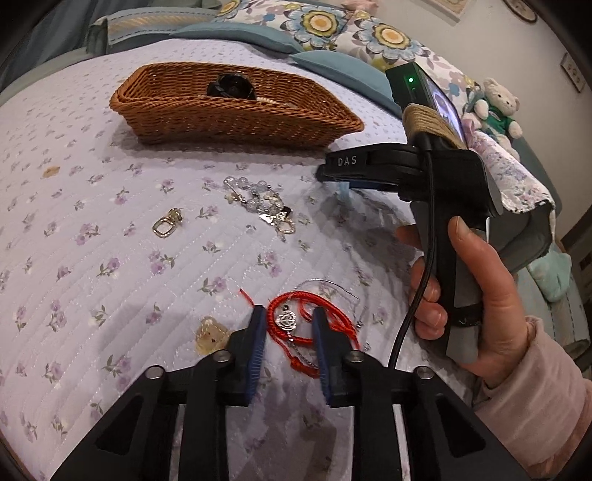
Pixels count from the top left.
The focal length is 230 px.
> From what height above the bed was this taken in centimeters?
12.1
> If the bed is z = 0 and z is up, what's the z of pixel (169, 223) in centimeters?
0.0
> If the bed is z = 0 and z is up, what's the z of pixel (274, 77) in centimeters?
6.2
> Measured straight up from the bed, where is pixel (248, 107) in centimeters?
5.7
